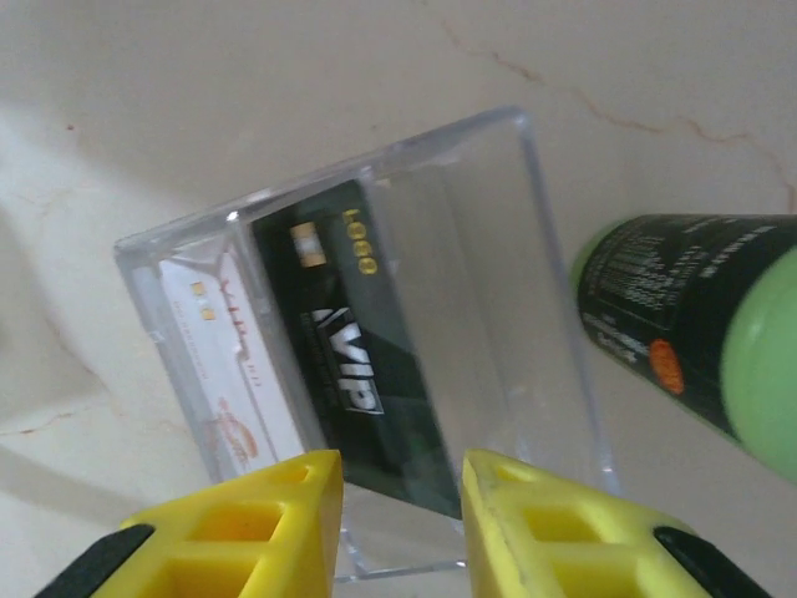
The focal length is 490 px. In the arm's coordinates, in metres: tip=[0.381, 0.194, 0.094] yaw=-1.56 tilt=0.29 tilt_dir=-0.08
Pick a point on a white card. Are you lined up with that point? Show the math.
White card: pixel (232, 361)
Where the gripper would land: (400, 424)
Error right in the image ≈ -0.047 m
Error up in the image ≈ 0.008 m
Image right, in the arm's axes = (cos(yaw), sin(yaw)) = (cos(-1.56), sin(-1.56)) = (0.011, -1.000)
Image up, in the arm's axes = (-sin(yaw), cos(yaw)) = (1.000, 0.011)
Move = error right · image right + error up · image up = -0.047 · (0.011, -1.000) + 0.008 · (1.000, 0.011) = (0.007, 0.047) m
Target = tip + move = (0.381, 0.194) + (0.007, 0.047) = (0.388, 0.241) m
Distance to move = √(0.007² + 0.047²) = 0.048 m
Lined up (within 0.02 m)? 0.048 ≥ 0.02, so no
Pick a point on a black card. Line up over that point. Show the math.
Black card: pixel (361, 374)
Where the gripper would land: (400, 424)
Error right in the image ≈ -0.009 m
Error up in the image ≈ 0.011 m
Image right, in the arm's axes = (cos(yaw), sin(yaw)) = (cos(-1.56), sin(-1.56)) = (0.011, -1.000)
Image up, in the arm's axes = (-sin(yaw), cos(yaw)) = (1.000, 0.011)
Move = error right · image right + error up · image up = -0.009 · (0.011, -1.000) + 0.011 · (1.000, 0.011) = (0.011, 0.009) m
Target = tip + move = (0.381, 0.194) + (0.011, 0.009) = (0.392, 0.203) m
Distance to move = √(0.011² + 0.009²) = 0.014 m
Lined up already (within 0.02 m)? 0.014 < 0.02, so yes
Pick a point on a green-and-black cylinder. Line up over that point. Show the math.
Green-and-black cylinder: pixel (697, 323)
Where the gripper would land: (400, 424)
Error right in the image ≈ 0.056 m
Error up in the image ≈ 0.028 m
Image right, in the arm's axes = (cos(yaw), sin(yaw)) = (cos(-1.56), sin(-1.56)) = (0.011, -1.000)
Image up, in the arm's axes = (-sin(yaw), cos(yaw)) = (1.000, 0.011)
Move = error right · image right + error up · image up = 0.056 · (0.011, -1.000) + 0.028 · (1.000, 0.011) = (0.029, -0.056) m
Target = tip + move = (0.381, 0.194) + (0.029, -0.056) = (0.410, 0.138) m
Distance to move = √(0.029² + (-0.056)²) = 0.063 m
Lined up already (within 0.02 m)? 0.063 ≥ 0.02, so no
